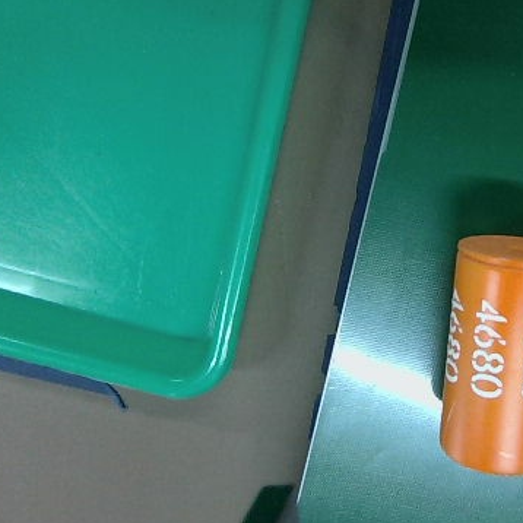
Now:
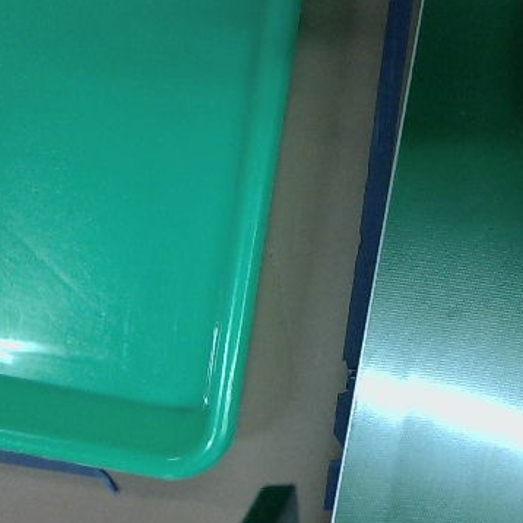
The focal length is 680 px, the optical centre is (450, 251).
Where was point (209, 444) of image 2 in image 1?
[209, 370]
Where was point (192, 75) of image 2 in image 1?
[214, 36]
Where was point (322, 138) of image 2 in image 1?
[327, 101]
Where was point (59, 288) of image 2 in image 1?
[84, 221]
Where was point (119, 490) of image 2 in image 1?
[126, 406]
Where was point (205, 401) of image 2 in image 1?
[208, 332]
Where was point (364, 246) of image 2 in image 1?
[359, 202]
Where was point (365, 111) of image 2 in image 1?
[368, 80]
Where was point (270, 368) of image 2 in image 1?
[268, 307]
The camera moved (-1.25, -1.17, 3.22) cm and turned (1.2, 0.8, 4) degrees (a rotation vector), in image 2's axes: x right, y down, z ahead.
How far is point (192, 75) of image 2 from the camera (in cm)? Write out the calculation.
Same point in image 1: (214, 36)
Lens distortion: small
With the camera's turn undone = (214, 36) rotated by (-1.2, -0.8, -4) degrees = (191, 68)
Parallax in y = 68 − 75 = -7 px, too small to triangulate
Estimated depth ≈ 28.9 cm
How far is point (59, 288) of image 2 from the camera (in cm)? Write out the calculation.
Same point in image 1: (84, 221)
Lens distortion: small
With the camera's turn undone = (84, 221) rotated by (-1.2, -0.8, -4) degrees = (71, 261)
Parallax in y = 261 − 288 = -27 px
Pixels from centre = 261 − 251 = 10 px
Depth = (focal length × move down − pixels from centre × move ahead) / parallax = (680 × (-1.17) − 10 × 3.22) / (-27) = (-795.6 − 32.2) / (-27) = -827.8 / (-27) = 30.7 cm
